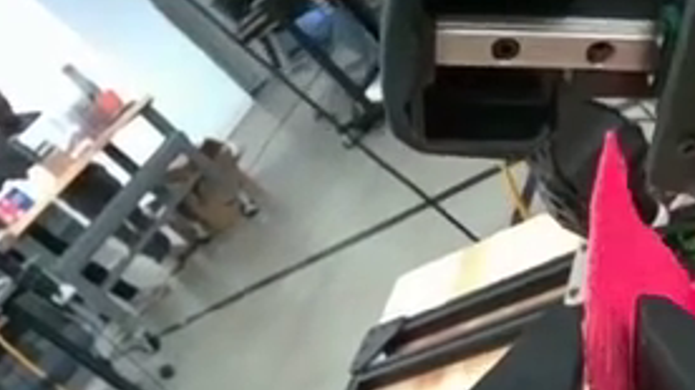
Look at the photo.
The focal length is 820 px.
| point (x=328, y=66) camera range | 15.5 feet |
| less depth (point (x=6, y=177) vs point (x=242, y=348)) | Point (x=242, y=348) |
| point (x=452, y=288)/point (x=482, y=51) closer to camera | Point (x=482, y=51) |
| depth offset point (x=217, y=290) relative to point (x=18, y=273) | 6.1 feet |
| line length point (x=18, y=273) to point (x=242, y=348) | 3.9 feet |
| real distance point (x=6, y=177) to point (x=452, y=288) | 13.2 feet |
